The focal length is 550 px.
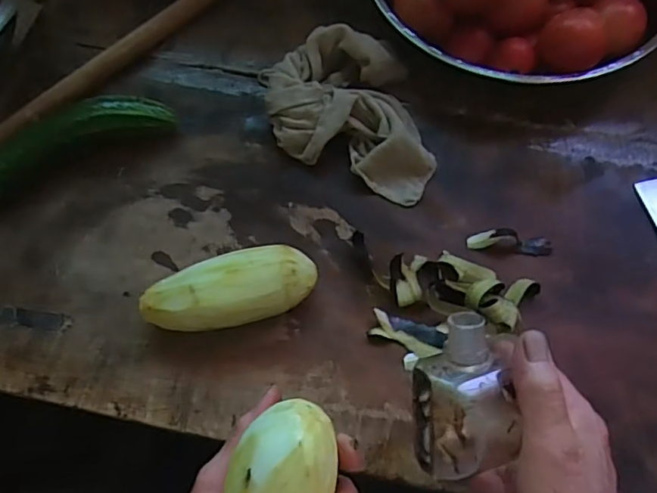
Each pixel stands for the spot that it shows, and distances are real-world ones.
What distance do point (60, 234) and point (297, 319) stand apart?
0.21 metres

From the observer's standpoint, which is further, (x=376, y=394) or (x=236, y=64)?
(x=236, y=64)

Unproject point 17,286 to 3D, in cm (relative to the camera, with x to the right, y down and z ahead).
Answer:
(-24.4, 3.1, 43.2)

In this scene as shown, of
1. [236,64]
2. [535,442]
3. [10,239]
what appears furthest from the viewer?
[236,64]

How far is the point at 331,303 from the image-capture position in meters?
0.42

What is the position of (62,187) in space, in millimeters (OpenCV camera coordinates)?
(-225, -50, 465)

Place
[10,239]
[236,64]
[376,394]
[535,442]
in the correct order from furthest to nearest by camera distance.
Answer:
[236,64] → [10,239] → [376,394] → [535,442]

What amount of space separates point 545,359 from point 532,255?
0.19 meters

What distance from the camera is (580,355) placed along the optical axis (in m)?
0.40

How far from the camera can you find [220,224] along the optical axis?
1.483ft

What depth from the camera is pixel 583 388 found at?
1.281 ft

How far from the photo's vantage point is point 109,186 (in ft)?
1.54

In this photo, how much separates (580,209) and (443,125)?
0.446 ft

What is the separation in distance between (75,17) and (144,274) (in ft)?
0.99

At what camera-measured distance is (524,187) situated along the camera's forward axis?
1.529 ft

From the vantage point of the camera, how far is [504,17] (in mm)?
465

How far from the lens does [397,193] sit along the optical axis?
46.1 centimetres

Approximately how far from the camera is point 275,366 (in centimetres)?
40.7

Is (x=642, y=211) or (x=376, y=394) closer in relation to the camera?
(x=376, y=394)

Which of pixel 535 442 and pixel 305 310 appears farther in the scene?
pixel 305 310

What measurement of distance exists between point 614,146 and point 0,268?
1.721 feet

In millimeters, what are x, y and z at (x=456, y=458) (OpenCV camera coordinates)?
(63, 105, 271)
